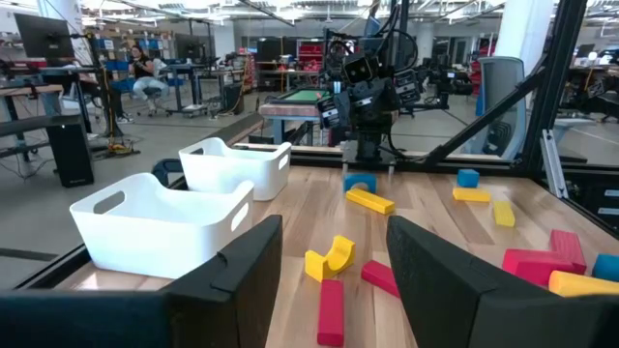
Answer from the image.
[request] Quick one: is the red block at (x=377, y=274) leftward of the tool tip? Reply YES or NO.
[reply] NO
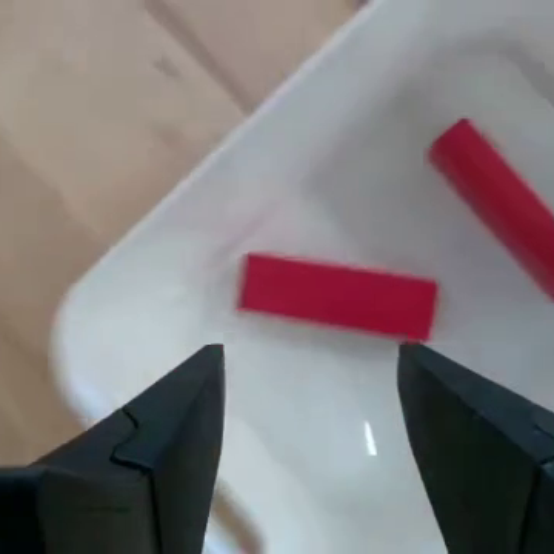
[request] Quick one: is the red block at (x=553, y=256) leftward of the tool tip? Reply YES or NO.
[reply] NO
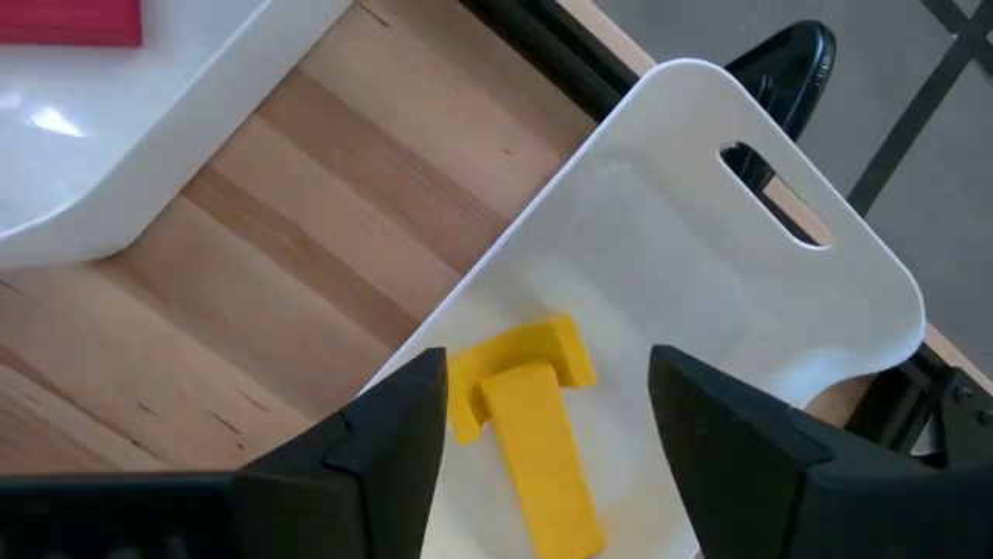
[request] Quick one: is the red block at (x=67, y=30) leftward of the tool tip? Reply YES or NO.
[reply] YES
